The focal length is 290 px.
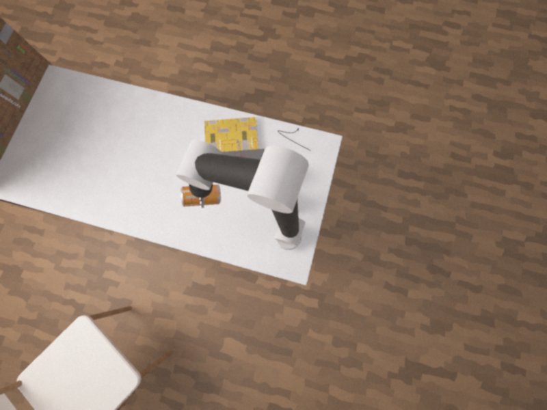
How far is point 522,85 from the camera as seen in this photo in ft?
7.146

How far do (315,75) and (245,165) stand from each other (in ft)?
6.446

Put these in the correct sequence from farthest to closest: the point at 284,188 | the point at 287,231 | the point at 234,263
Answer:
the point at 234,263, the point at 287,231, the point at 284,188

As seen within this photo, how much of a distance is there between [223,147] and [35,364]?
1.347 meters

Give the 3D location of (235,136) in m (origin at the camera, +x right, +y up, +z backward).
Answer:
(-0.162, 0.293, -1.247)

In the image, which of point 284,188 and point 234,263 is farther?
point 234,263

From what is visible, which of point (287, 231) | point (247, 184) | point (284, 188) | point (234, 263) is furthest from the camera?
point (234, 263)

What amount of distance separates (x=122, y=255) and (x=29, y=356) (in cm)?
79.5

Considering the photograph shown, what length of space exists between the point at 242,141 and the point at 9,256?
186.8 cm

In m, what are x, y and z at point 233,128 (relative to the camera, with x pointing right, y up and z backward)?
(-0.172, 0.330, -1.256)

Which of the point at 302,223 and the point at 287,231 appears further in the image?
the point at 302,223

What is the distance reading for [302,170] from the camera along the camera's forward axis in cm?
47.5

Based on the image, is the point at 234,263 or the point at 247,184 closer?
the point at 247,184

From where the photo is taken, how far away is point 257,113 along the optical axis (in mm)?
2155

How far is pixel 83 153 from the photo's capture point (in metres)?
1.262

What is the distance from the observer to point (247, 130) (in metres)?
1.253

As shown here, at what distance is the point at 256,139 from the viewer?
48.94 inches

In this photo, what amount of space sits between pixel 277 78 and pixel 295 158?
196.1cm

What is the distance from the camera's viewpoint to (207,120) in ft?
4.155

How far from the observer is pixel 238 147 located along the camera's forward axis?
123.5 centimetres

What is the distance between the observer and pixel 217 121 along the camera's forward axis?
1264 millimetres

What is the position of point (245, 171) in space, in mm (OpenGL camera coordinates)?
(-49, 58, -509)

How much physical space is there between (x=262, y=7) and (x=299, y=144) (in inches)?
68.72
